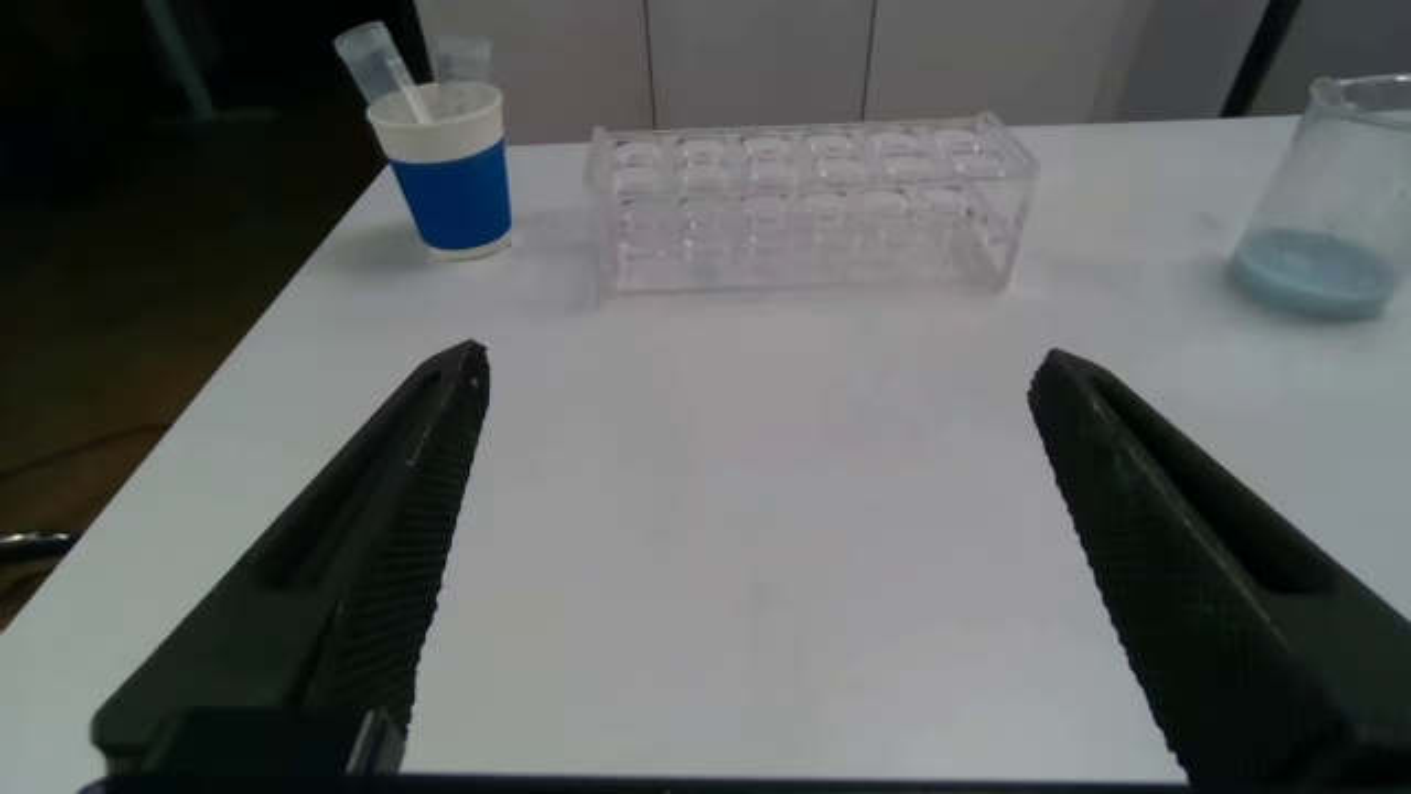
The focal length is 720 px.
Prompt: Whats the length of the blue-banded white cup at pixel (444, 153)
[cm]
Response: 10.5

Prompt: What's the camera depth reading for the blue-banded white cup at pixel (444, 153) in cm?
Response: 40.6

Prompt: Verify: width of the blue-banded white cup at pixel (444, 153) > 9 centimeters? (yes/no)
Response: No.

